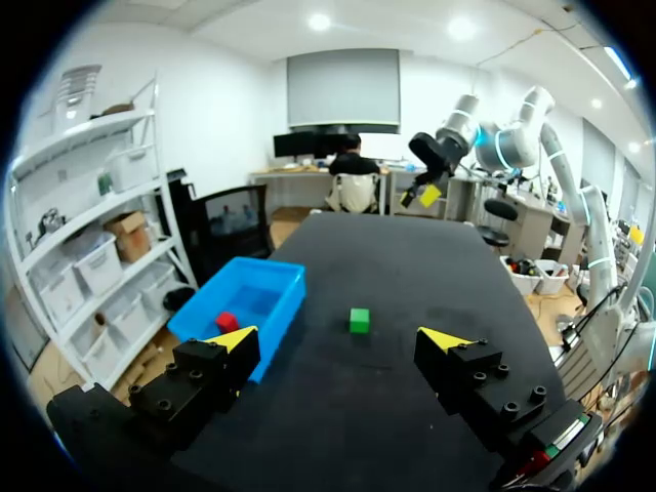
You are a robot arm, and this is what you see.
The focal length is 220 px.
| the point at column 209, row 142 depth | 69 in |
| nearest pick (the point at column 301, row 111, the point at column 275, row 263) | The point at column 275, row 263 |
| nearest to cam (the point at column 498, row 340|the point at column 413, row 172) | The point at column 498, row 340 |
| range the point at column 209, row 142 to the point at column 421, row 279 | 91 in |
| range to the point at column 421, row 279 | 19 in |
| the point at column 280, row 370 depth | 11 in |
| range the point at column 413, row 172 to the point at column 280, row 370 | 102 in |
